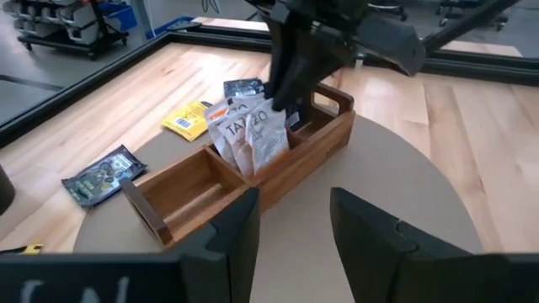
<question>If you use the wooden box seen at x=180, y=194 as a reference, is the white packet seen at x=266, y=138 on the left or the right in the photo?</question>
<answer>right</answer>
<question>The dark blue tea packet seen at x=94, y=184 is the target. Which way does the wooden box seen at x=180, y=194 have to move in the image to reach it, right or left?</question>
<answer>left</answer>
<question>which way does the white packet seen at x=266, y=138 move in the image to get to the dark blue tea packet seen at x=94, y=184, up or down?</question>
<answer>down</answer>
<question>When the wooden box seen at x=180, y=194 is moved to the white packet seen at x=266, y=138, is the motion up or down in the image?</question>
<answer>up</answer>
